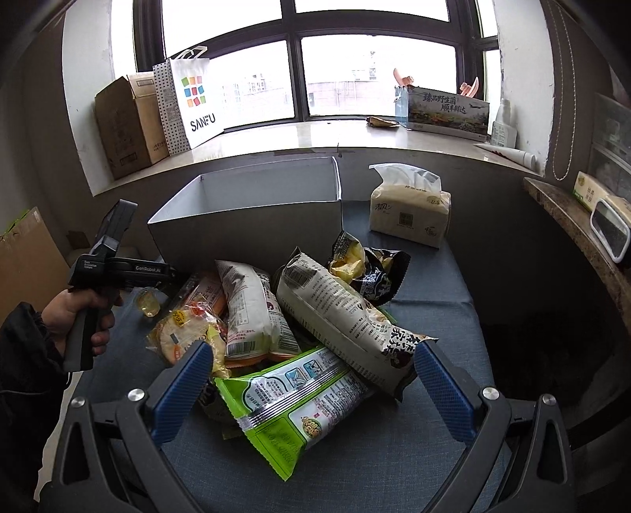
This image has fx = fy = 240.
Q1. How much distance separates the camera from the green-and-white packet at x=292, y=407?
(a) 15.1 cm (b) 24.1 cm
A1. (a)

Q2. How far from the camera would you say the long white packet at x=343, y=316 is?
(a) 11.7 cm (b) 37.6 cm (c) 21.0 cm (d) 6.5 cm
A2. (c)

Q3. I need to know if the printed box at x=446, y=111 is closer than 33 cm to the camera.
(a) Yes (b) No
A3. (b)

Q4. Compared with the point at x=188, y=171, is the tissue pack at x=410, y=209 farther from the camera?
(a) No (b) Yes
A4. (a)

Q5. Distance of the tissue pack at x=410, y=209 relative to the printed box at x=446, y=111?
(a) 114.2 cm (b) 166.0 cm (c) 54.1 cm (d) 78.6 cm
A5. (c)

Q6. How far is the SANFU bag at x=193, y=99 from me, looking through this camera?
(a) 41.8 cm (b) 69.6 cm
A6. (b)

Q7. Find the depth of the black chip bag at x=371, y=268.
(a) 25.8 cm (b) 45.5 cm (c) 14.6 cm (d) 80.1 cm
A7. (a)

